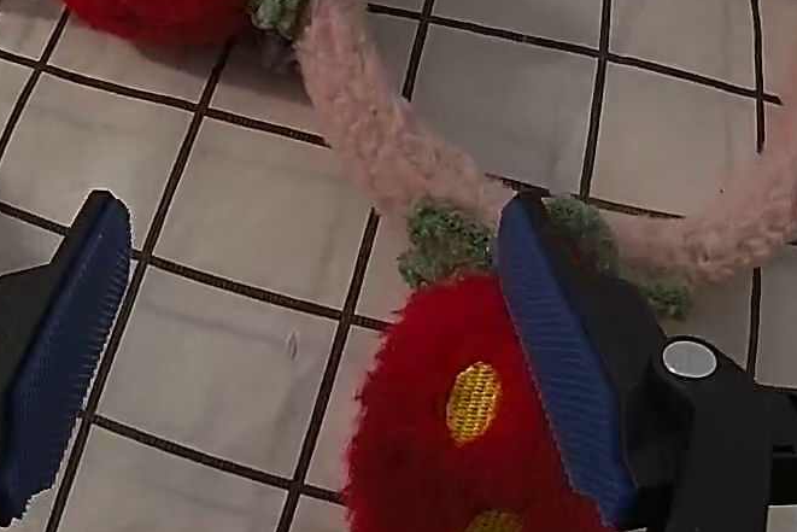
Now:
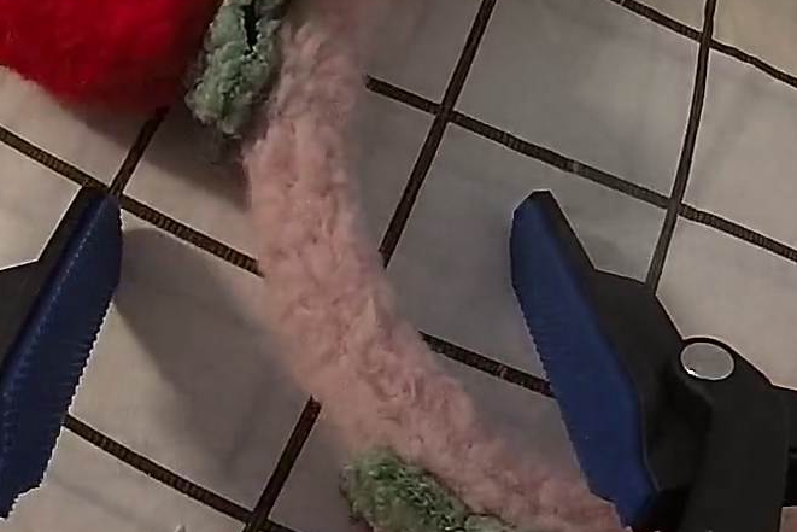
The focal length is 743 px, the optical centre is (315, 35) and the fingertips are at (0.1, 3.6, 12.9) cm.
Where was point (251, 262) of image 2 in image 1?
[310, 133]
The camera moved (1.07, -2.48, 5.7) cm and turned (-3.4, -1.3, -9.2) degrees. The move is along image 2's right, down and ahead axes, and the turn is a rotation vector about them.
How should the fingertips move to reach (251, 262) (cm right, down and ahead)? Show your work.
Match in image 1: (310, 133)
Lens distortion: small
Corrected for the turn = (310, 133) rotated by (3.4, 1.3, 9.2) degrees = (315, 88)
Parallax in y = 88 - 262 = -174 px
Pixels from centre = 88 - 35 = 53 px
Depth = (focal length * move down - pixels from centre * move ahead) / parallax = (743 * (-2.48) - 53 * 5.7) / (-174) = (-1842.64 - 302.1) / (-174) = -2144.74 / (-174) = 12.3 cm
Right of the camera = (x - centre x) * depth / focal length = (251 - 315) * 12.3 / 743 = -1.1 cm
Down from the camera = (y - centre y) * depth / focal length = (262 - 35) * 12.3 / 743 = 3.8 cm
Offset = (right, down, depth) - fingertips = (-1.1, 3.8, 12.3) - (0.1, 3.6, 12.9) = (-1.2, 0.2, -0.6) cm
Would the fingertips close on that exact spot? yes
